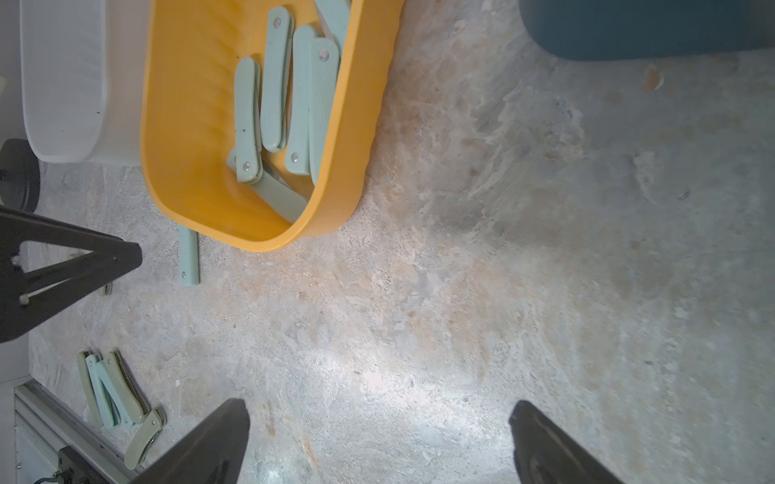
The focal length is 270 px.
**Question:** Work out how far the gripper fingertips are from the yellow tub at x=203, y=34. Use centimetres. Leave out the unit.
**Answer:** 27.2

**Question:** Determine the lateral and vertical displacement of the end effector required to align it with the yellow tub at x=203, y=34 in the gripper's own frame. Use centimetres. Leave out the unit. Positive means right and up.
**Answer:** -13.5, 13.6

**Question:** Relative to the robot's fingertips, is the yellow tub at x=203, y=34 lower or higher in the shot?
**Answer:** higher

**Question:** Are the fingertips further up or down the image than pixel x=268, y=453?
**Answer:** up

